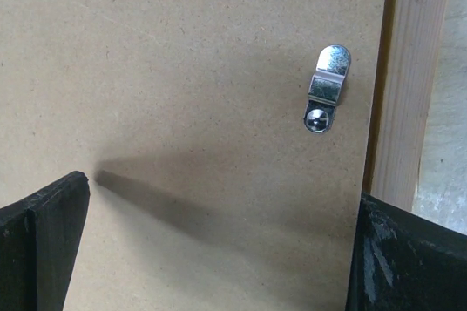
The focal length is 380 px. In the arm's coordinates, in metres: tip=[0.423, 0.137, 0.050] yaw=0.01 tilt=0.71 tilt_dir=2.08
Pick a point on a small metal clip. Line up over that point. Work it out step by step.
Small metal clip: at (333, 64)
Spot straight below the gripper: (199, 179)
Error right in the image ≈ 0.047 m
Error up in the image ≈ 0.048 m
Image right, in the arm's axes = (cos(yaw), sin(yaw)) = (cos(0.01), sin(0.01)) = (1.000, 0.010)
Image up, in the arm's axes = (-sin(yaw), cos(yaw)) = (-0.010, 1.000)
Move = error right × image right + error up × image up = 0.047 × (1.000, 0.010) + 0.048 × (-0.010, 1.000) = (0.047, 0.048) m
Goal = tip + move = (0.423, 0.137) + (0.047, 0.048) = (0.470, 0.185) m
Length of the move = √(0.047² + 0.048²) = 0.067 m
Already lined up (within 0.02 m)? 0.067 ≥ 0.02, so no
